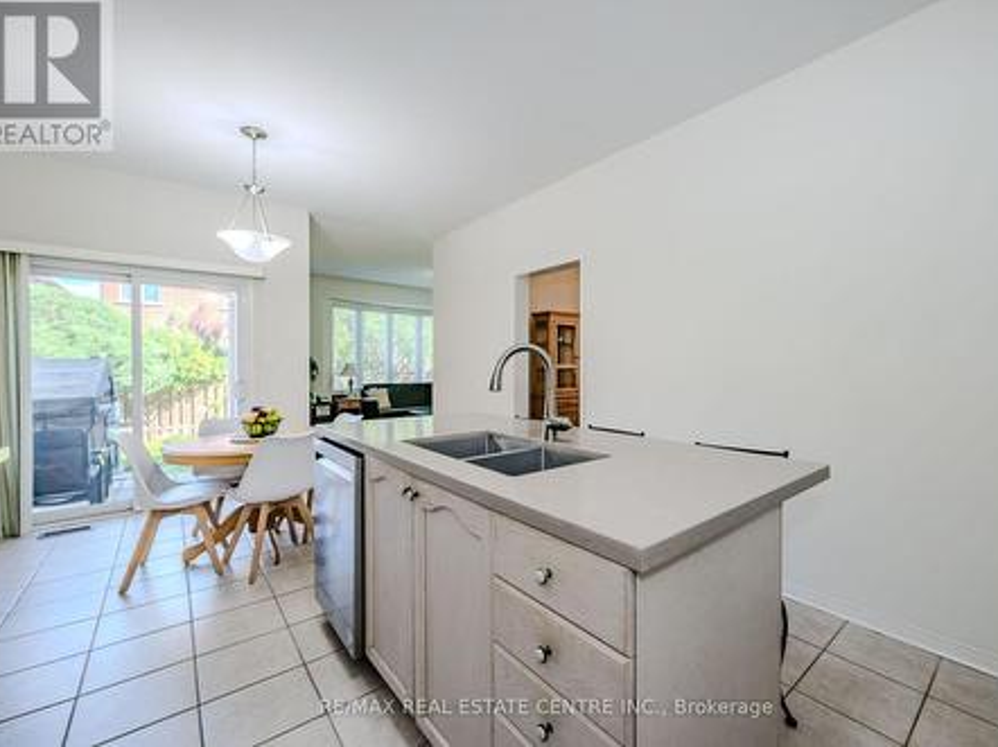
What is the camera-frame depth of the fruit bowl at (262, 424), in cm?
267.0
